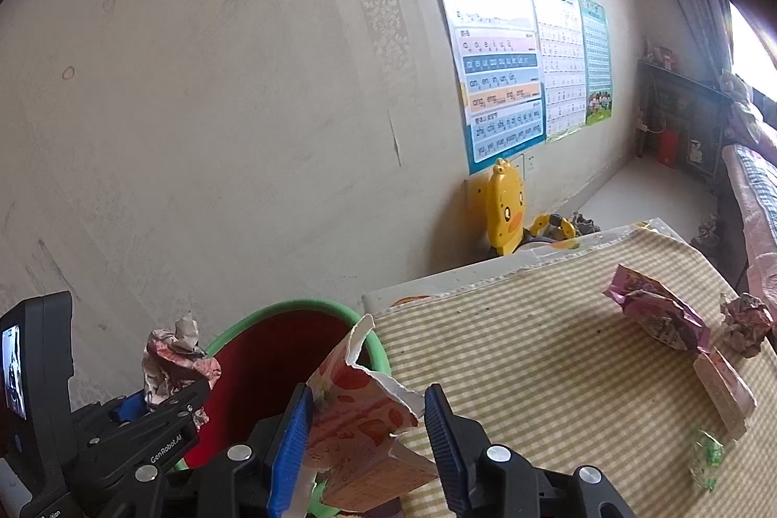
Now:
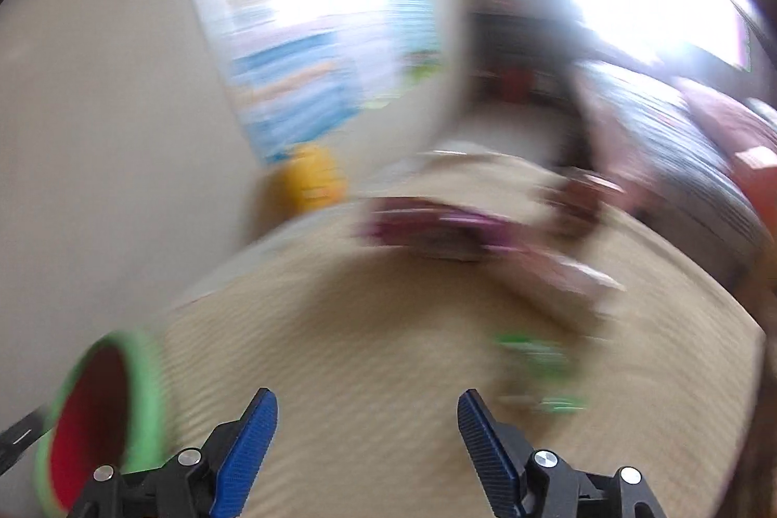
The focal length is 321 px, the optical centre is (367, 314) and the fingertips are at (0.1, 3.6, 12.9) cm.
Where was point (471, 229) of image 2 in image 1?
[687, 326]
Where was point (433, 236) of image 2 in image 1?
[659, 320]
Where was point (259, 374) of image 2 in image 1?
[500, 395]
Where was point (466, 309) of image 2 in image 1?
[668, 390]
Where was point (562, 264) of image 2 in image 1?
[734, 377]
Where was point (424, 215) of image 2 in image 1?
[663, 303]
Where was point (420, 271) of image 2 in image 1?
[638, 345]
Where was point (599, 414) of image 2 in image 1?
[719, 496]
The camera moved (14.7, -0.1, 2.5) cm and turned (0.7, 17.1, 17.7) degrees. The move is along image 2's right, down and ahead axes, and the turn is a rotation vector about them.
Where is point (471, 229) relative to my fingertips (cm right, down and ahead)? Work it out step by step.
Match in image 1: (687, 326)
Lens distortion: too large to triangulate
Depth by eye ≈ 24.7 cm
Right of the camera ≈ 8.6 cm
Down from the camera ≈ -7.0 cm
Offset = (right, down, depth) - fingertips = (8.6, -7.0, 24.7) - (0.1, 3.6, 12.9) = (8.5, -10.6, 11.8) cm
Between the fingers? no
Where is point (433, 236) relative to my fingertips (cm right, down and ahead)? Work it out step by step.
Match in image 1: (659, 320)
Lens distortion: too large to triangulate
Depth by eye ≈ 26.9 cm
Right of the camera ≈ 5.8 cm
Down from the camera ≈ -6.8 cm
Offset = (right, down, depth) - fingertips = (5.8, -6.8, 26.9) - (0.1, 3.6, 12.9) = (5.7, -10.4, 14.0) cm
Between the fingers? no
